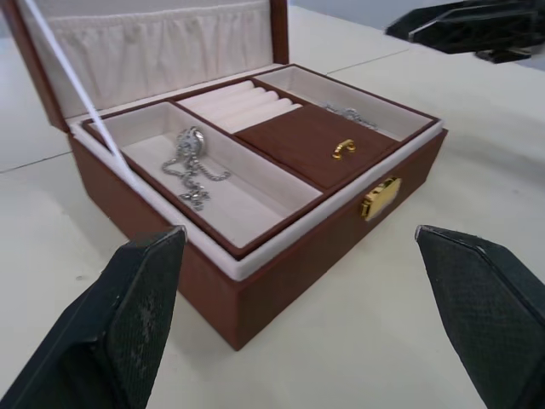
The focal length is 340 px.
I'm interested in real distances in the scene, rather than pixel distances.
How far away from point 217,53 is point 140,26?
7.5 cm

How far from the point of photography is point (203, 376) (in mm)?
153

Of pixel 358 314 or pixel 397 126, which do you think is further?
pixel 397 126

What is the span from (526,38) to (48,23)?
0.308 metres

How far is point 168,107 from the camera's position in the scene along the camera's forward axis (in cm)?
26.4

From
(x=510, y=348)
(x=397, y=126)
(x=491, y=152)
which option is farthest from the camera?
(x=491, y=152)

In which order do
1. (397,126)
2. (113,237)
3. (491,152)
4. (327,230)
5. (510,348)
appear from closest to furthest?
(510,348)
(327,230)
(113,237)
(397,126)
(491,152)

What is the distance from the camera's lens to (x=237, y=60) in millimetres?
331

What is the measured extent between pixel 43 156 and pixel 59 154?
0.012 meters

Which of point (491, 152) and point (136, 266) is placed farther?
point (491, 152)

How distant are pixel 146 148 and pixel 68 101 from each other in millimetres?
60

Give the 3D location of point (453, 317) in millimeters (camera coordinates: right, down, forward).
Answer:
(44, 28, 82)

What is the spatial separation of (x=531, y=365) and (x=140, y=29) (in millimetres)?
296

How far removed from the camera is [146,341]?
2.80 inches

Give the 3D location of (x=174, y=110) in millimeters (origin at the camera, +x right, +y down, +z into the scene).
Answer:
(-75, -72, 256)

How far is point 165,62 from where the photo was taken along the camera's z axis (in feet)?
0.916

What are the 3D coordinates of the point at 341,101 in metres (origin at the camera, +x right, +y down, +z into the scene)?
(0.063, -0.093, 0.308)

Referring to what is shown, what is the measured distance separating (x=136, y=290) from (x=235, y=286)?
76 mm

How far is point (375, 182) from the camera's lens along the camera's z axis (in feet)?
0.661

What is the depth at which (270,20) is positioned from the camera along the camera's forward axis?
333 mm

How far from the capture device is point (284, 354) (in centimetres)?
16.4

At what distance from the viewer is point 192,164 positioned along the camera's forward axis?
0.776ft
